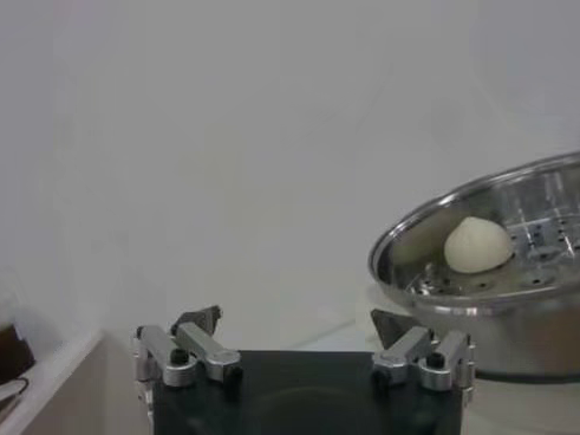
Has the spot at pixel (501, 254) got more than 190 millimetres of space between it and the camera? Yep.
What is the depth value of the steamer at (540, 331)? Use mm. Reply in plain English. The steamer at (540, 331) sits 269 millimetres from the camera.
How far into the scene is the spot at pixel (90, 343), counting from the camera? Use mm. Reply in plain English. Looking through the camera, the spot at pixel (90, 343) is about 702 millimetres away.
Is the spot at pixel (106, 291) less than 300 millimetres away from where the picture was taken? Nope.
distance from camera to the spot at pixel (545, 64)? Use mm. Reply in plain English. From the lens, the spot at pixel (545, 64) is about 664 millimetres away.
